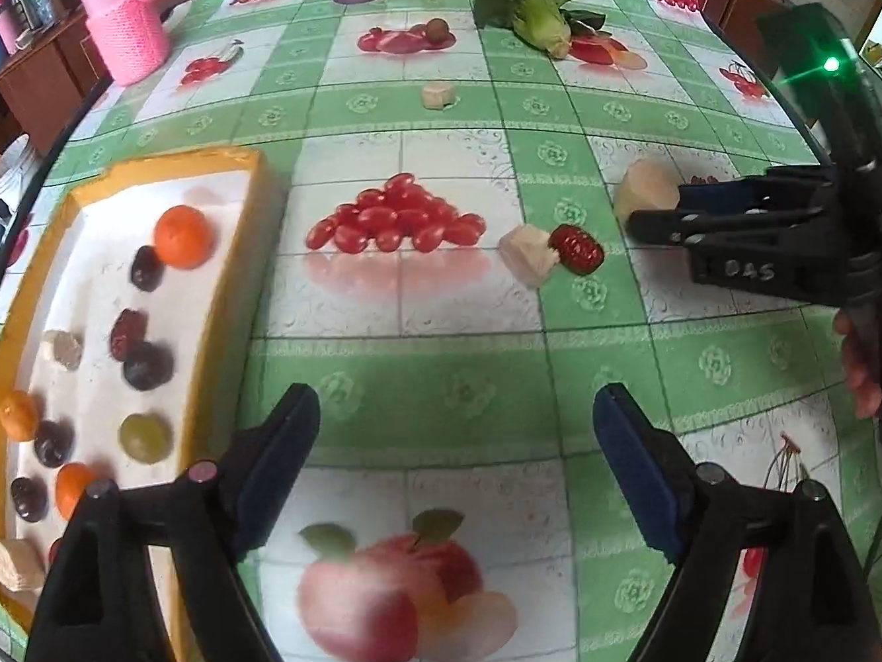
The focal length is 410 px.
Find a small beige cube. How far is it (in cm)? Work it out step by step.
Pixel: (525, 250)
Edges: (511, 230), (548, 275)
Apparent size = sqrt((548 - 511)^2 + (275 - 230)^2) = 58 px
Physical size: about 2.7 cm
Depth = focal length * physical size / apparent size = 410 * 2.7 / 58 = 19.1 cm
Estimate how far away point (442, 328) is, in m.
0.188
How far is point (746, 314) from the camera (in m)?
0.199
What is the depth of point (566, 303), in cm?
19.8
